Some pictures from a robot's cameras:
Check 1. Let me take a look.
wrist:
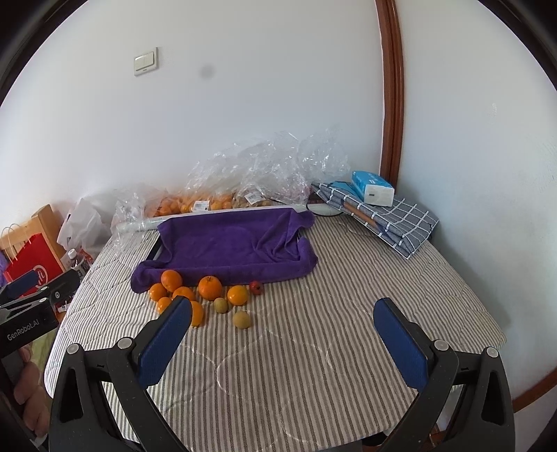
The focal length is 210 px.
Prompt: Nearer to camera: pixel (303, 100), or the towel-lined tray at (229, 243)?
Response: towel-lined tray at (229, 243)

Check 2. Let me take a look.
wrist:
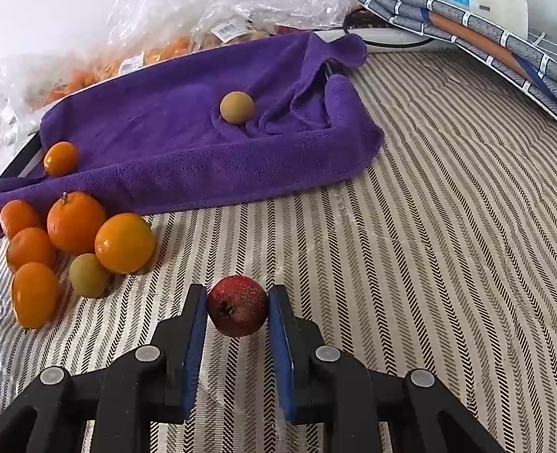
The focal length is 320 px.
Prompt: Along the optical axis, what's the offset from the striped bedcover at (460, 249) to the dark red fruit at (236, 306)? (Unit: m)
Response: -0.030

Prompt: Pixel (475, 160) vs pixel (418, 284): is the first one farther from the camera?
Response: yes

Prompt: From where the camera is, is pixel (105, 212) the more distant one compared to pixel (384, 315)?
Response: yes

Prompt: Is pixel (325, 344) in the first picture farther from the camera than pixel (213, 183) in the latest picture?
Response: yes

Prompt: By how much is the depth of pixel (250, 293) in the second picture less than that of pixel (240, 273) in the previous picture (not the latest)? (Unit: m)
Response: 0.252

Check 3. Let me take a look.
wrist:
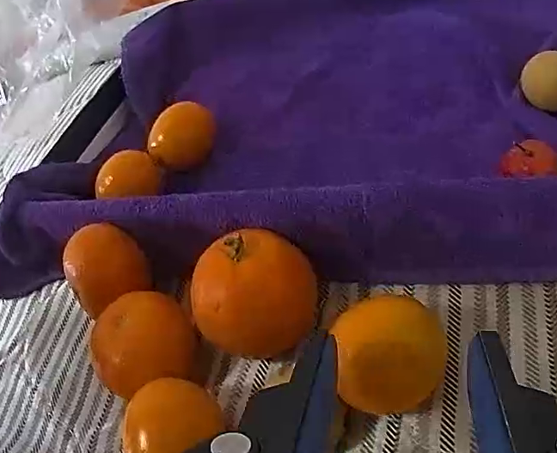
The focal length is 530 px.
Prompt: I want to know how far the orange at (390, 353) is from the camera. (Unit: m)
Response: 0.134

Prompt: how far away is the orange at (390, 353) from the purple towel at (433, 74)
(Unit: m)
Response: 0.160

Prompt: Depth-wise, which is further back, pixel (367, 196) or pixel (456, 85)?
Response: pixel (456, 85)

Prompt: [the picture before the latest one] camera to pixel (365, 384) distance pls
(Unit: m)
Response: 0.068

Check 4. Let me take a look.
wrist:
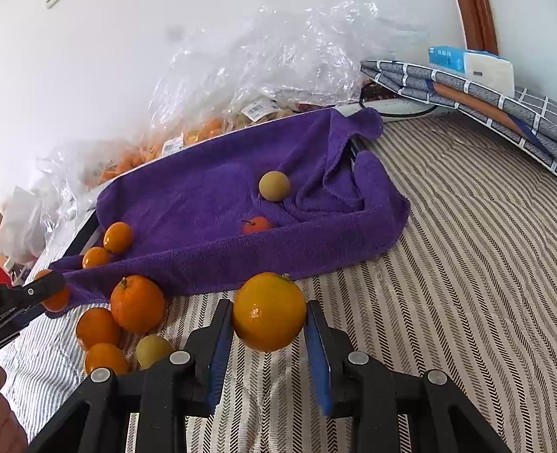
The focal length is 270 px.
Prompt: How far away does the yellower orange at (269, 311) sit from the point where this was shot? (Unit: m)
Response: 0.103

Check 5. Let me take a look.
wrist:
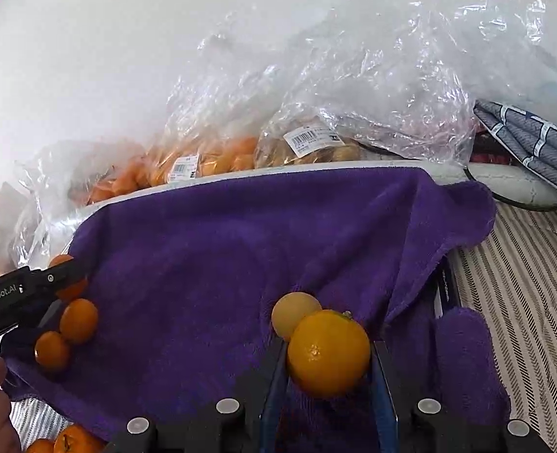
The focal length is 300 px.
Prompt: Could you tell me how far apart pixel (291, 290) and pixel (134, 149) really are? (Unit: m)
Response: 0.404

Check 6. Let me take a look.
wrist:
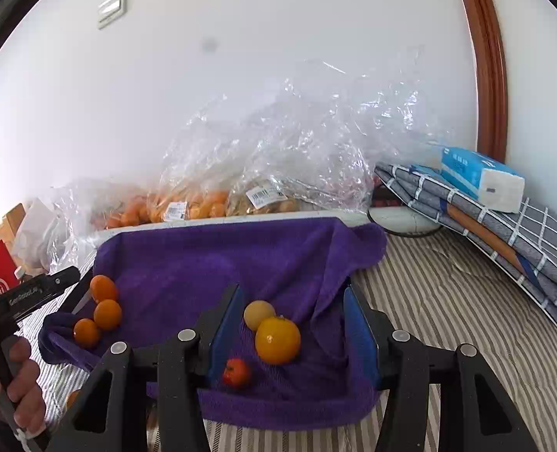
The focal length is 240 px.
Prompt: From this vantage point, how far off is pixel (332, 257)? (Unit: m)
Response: 0.218

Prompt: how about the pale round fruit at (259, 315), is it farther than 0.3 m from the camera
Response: no

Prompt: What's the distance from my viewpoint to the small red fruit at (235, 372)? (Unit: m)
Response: 0.138

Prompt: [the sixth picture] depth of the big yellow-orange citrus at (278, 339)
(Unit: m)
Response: 0.145

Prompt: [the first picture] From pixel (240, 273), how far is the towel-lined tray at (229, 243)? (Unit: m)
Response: 0.123

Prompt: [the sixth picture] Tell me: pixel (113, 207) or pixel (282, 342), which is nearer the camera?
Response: pixel (282, 342)

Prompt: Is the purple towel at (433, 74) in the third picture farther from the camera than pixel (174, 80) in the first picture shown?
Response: no

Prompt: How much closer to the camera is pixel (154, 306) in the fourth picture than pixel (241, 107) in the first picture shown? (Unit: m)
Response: 0.388

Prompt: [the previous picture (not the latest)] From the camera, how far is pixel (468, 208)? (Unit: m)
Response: 0.174

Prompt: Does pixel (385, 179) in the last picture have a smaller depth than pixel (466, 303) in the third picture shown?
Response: no

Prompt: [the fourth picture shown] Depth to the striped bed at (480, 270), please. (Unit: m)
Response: 0.128

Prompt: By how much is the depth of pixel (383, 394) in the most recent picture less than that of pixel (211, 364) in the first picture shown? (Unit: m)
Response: 0.124

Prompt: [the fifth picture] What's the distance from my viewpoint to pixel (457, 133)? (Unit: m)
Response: 0.193

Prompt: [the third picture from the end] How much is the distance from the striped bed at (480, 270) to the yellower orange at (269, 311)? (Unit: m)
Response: 0.132

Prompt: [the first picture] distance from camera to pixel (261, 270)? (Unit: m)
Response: 0.366

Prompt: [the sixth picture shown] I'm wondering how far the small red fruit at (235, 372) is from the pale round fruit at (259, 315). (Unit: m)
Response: 0.051

